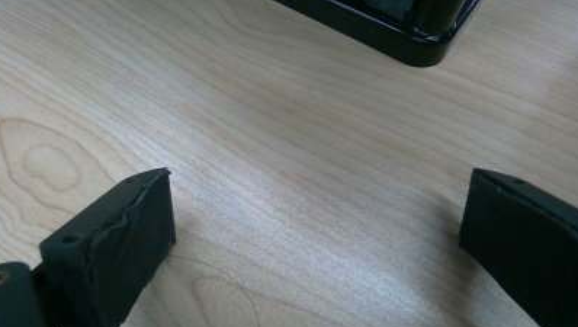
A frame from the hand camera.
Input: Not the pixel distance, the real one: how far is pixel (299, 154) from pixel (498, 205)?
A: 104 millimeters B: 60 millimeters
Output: B
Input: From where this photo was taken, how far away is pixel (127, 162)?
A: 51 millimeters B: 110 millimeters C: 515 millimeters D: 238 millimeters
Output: B
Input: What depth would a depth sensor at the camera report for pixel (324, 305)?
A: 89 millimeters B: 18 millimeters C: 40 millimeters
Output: A
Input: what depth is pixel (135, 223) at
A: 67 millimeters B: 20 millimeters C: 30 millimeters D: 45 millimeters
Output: A
